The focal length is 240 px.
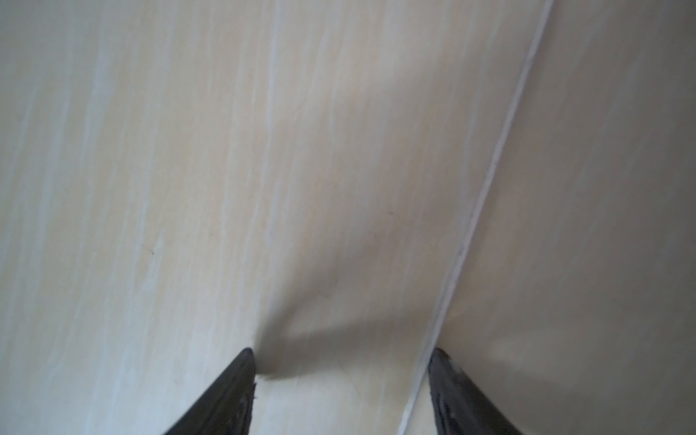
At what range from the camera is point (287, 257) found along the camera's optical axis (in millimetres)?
98

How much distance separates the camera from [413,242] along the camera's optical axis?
9.4cm

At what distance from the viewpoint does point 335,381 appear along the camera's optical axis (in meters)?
0.100

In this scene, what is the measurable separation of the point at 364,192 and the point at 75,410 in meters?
0.157

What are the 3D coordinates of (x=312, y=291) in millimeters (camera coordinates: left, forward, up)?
(11, 98, -27)

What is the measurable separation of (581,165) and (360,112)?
81 millimetres

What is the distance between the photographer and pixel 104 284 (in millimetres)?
105

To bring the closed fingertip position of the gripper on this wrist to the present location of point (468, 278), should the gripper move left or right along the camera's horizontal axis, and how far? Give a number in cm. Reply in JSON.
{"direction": "right", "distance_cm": 4.9}

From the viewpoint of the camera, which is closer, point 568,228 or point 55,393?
point 568,228

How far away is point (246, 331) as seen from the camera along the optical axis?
0.101 meters

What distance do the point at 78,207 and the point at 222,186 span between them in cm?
6.6

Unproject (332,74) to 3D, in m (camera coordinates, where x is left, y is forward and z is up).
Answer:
(0.003, 0.091, 0.050)

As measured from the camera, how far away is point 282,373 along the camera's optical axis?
0.332ft

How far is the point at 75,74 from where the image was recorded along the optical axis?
3.94 inches

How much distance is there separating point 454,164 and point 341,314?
0.069 m

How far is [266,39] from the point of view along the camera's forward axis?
3.64 inches

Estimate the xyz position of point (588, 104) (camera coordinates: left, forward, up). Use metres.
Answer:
(-0.087, 0.085, 0.037)

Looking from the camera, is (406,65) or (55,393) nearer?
(406,65)

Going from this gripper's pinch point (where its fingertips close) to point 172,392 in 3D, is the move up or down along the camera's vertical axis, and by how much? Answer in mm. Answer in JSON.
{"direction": "down", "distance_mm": 19}

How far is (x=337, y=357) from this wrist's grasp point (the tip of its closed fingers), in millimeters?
5

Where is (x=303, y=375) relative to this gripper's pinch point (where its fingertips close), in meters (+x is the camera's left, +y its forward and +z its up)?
(0.016, 0.006, -0.010)

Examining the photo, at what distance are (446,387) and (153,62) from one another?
0.507 feet

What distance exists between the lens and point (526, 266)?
9.2 centimetres

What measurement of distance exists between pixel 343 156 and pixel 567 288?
9.5cm
